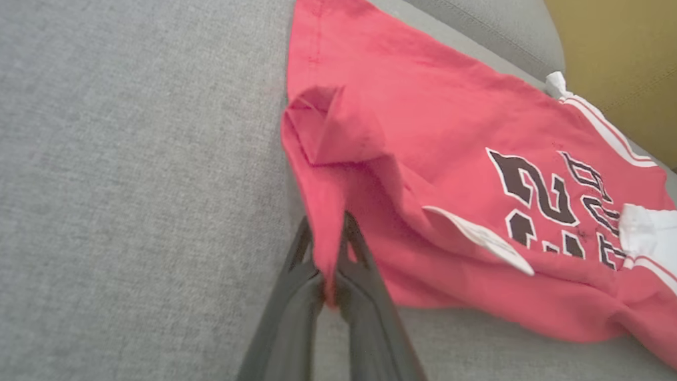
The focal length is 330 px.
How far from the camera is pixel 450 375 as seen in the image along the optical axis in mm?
144

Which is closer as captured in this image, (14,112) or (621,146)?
(14,112)

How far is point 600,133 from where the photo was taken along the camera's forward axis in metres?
0.318

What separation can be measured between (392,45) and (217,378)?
227 millimetres

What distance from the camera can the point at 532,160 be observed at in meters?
0.243

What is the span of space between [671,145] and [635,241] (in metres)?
0.540

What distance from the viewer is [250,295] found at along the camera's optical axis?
0.121 m

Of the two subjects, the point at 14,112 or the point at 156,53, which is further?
the point at 156,53

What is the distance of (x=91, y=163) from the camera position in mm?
115

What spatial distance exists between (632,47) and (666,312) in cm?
53.1

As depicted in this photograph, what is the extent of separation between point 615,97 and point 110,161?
0.732 meters

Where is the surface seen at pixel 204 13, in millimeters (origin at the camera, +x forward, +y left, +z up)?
(173, 72, 96)

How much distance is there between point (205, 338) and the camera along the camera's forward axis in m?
0.110

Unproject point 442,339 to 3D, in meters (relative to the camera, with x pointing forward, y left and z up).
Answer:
(0.150, -0.048, -0.068)

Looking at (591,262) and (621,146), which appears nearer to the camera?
(591,262)

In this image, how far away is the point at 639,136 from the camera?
586 mm

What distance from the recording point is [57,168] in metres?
0.110

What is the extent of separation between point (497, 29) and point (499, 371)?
50.4 cm

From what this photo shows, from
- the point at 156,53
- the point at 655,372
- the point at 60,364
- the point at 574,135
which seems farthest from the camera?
the point at 574,135

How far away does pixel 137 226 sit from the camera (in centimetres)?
11.4

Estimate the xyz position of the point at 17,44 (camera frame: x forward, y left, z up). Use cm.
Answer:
(12.2, 13.0, 6.0)

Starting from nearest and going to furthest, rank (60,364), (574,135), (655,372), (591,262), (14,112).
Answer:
(60,364) → (14,112) → (591,262) → (655,372) → (574,135)

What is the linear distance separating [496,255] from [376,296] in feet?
0.308
